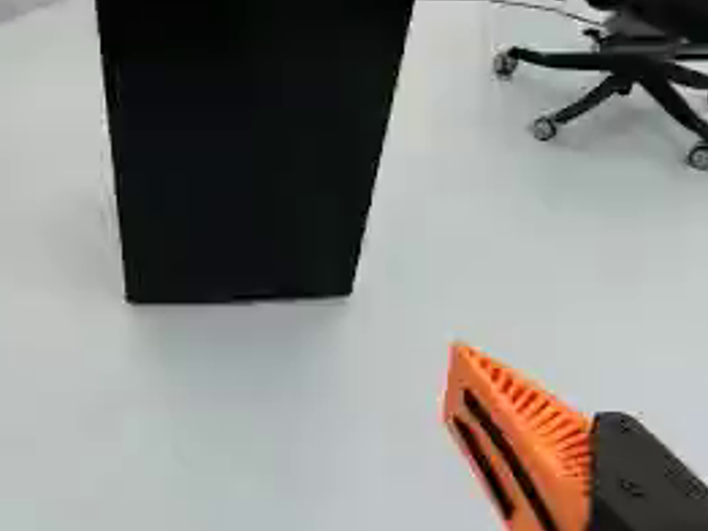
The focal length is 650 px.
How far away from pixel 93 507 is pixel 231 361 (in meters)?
0.35

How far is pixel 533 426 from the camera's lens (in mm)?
157

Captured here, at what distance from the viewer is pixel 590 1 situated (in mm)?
1815

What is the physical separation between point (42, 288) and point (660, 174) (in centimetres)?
152.8

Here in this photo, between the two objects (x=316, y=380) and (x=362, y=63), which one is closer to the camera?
(x=362, y=63)

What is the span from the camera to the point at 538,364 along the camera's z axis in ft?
4.27

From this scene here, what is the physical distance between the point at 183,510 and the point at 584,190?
1239 millimetres

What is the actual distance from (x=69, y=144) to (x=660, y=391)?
54.71 inches

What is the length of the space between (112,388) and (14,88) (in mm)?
1163

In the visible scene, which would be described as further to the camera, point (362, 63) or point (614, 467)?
point (362, 63)

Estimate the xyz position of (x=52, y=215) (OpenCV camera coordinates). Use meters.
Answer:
(-0.687, -0.112, 1.380)

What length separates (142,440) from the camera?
3.383 ft

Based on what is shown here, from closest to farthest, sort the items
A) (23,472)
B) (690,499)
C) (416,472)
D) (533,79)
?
(690,499) < (23,472) < (416,472) < (533,79)

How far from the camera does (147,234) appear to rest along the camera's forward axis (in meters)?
1.12

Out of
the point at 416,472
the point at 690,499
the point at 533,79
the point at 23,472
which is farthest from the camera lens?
the point at 533,79

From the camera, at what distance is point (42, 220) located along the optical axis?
53.59 inches

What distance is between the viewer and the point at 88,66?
6.221 ft

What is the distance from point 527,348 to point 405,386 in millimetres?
259

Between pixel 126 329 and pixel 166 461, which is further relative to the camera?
pixel 126 329

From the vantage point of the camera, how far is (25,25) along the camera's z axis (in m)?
2.04

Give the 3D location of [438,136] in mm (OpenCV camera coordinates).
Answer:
(213, -349, 1835)

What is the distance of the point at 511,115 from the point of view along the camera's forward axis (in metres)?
1.97

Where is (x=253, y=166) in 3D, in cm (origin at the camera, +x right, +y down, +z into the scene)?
(-16.9, -16.6, 107.7)
